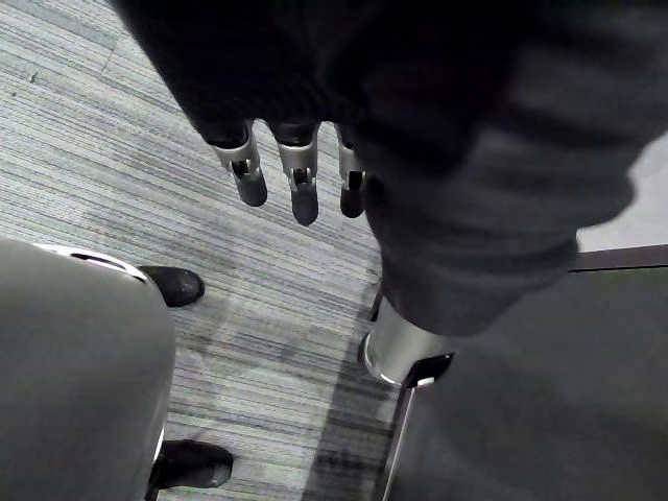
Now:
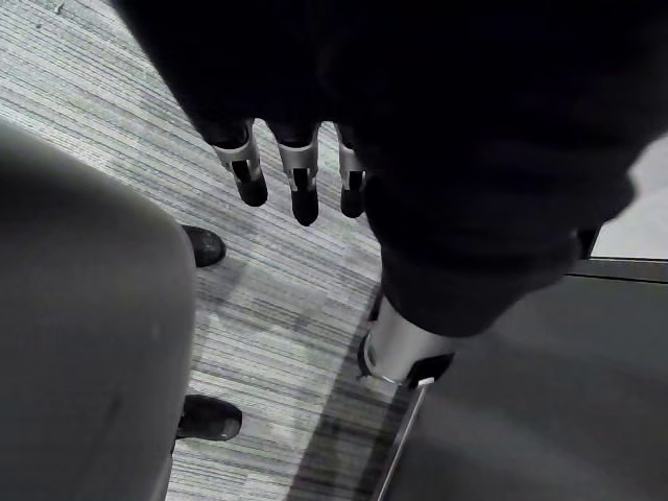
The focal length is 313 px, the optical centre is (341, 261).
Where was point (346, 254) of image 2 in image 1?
[326, 279]
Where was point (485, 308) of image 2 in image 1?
on the gripper
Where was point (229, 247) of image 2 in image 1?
[208, 284]
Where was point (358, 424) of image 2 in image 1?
[357, 455]
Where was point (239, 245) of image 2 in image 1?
[218, 281]
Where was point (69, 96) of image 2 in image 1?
[44, 155]
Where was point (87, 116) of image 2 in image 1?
[62, 172]
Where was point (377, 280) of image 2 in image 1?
[360, 302]
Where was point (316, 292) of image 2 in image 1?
[300, 321]
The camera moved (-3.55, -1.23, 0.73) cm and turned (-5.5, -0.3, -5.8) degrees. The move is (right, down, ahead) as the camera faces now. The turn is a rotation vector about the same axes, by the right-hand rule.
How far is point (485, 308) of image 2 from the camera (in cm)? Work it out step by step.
Match in image 1: it moves with the camera, so can't triangulate
Estimated depth ≈ 8.4 cm
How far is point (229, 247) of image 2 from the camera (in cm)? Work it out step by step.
Match in image 1: (208, 284)
Lens distortion: small
With the camera's turn undone = (208, 284) rotated by (5.5, 0.3, 5.8) degrees = (210, 241)
Shift in x = 210 - 229 = -19 px
Pixels from centre = 210 - 341 = -131 px
Depth = (focal length × move right - pixels from centre × move ahead) / shift = (313 × (-3.55) - (-131) × 0.73) / (-19) = (-1111.15 - (-95.63)) / (-19) = -1015.52 / (-19) = 53.4 cm
